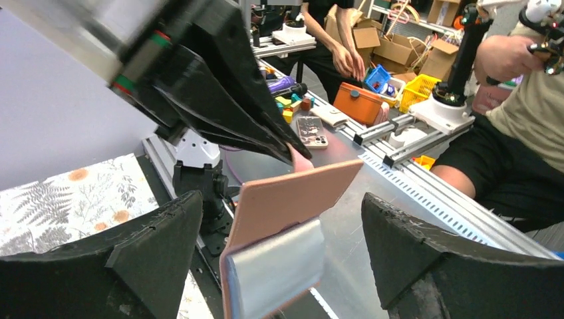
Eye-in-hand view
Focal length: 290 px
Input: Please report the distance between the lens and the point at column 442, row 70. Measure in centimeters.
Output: 268.3 centimeters
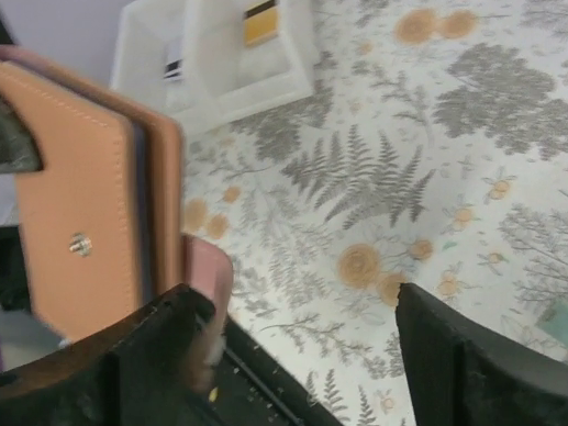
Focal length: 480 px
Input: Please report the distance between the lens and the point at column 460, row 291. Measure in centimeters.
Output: 36.1 centimeters
